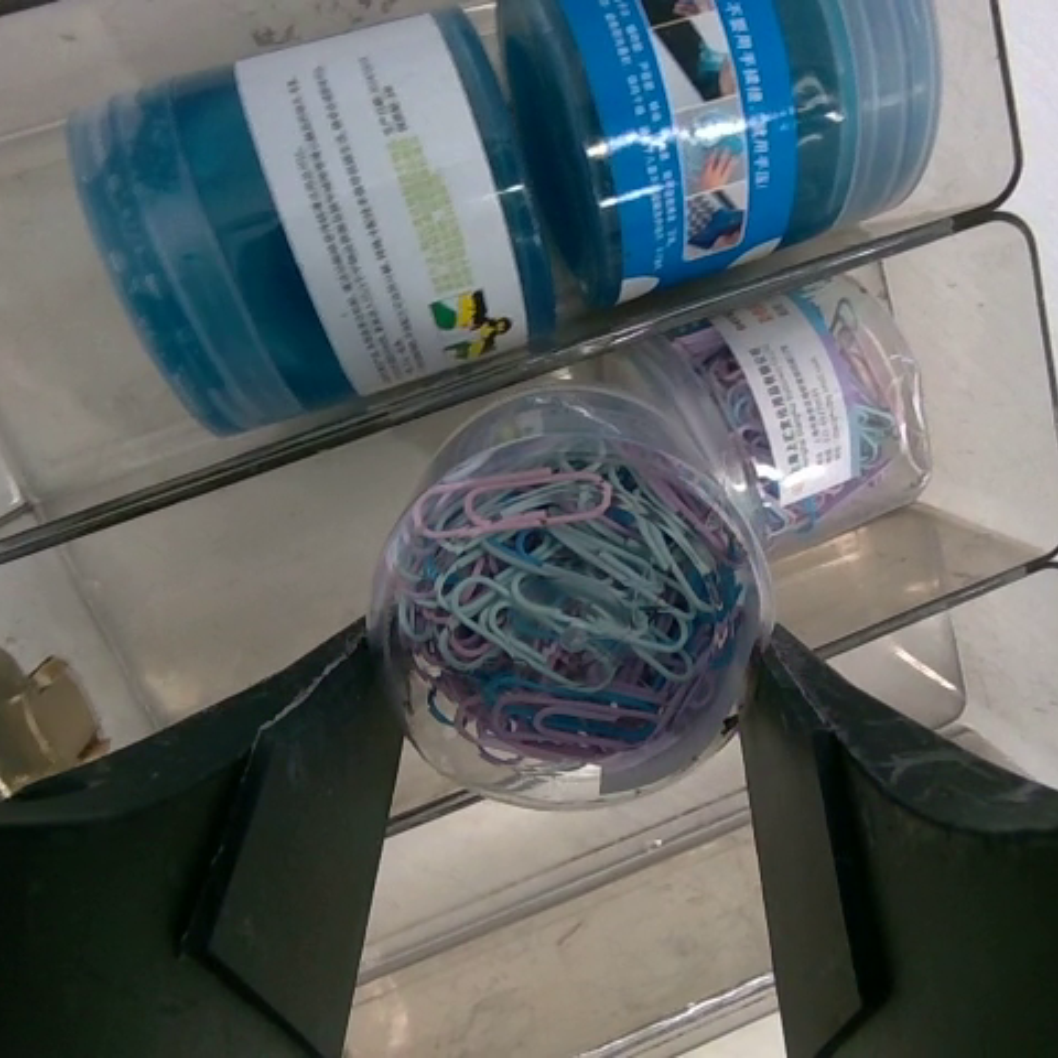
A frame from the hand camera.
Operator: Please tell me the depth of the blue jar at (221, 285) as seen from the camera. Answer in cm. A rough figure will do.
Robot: 14
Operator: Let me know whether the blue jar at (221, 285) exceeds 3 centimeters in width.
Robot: yes
